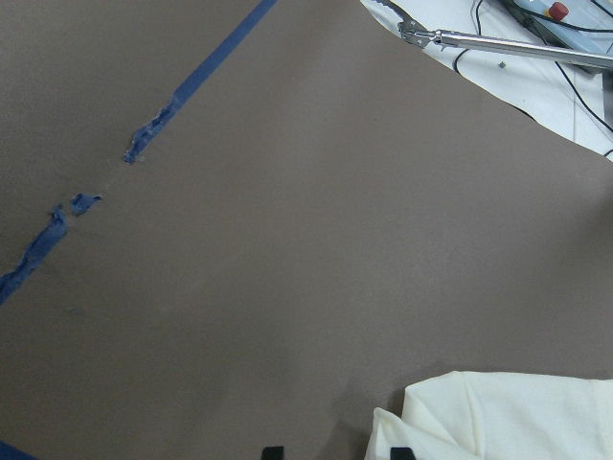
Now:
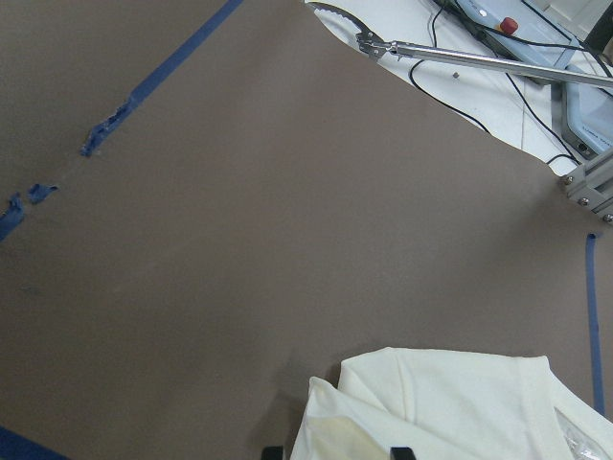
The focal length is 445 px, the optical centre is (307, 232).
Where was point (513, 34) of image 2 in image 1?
[563, 19]
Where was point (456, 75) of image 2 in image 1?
[502, 64]
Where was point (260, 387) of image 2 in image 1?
[319, 417]
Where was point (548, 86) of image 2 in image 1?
[599, 75]
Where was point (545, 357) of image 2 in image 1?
out of view
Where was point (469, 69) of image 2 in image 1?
[516, 58]
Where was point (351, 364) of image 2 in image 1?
[415, 391]
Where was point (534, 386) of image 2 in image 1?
[611, 412]
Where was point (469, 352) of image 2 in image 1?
[540, 374]
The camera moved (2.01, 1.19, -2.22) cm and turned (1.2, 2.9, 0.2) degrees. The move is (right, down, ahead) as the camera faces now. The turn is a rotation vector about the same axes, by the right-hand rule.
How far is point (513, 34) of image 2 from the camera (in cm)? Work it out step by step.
Same point in image 1: (563, 19)
Lens distortion: small
Corrected for the turn = (563, 19) rotated by (-1.2, -2.9, -0.2) degrees = (531, 35)
Parallax in x = 531 - 513 = 18 px
Pixels from centre = 531 - 307 = 224 px
Depth = (focal length * move right - pixels from centre * move ahead) / parallax = (445 * 2.01 - 224 * (-2.22)) / 18 = (894.45 - (-497.28)) / 18 = 1391.73 / 18 = 77.3 cm
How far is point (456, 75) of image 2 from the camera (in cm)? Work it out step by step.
Same point in image 1: (502, 64)
Lens distortion: small
Corrected for the turn = (502, 64) rotated by (-1.2, -2.9, -0.2) degrees = (474, 77)
Parallax in x = 474 - 456 = 18 px
Pixels from centre = 474 - 307 = 167 px
Depth = (focal length * move right - pixels from centre * move ahead) / parallax = (445 * 2.01 - 167 * (-2.22)) / 18 = (894.45 - (-370.74)) / 18 = 1265.19 / 18 = 70.3 cm
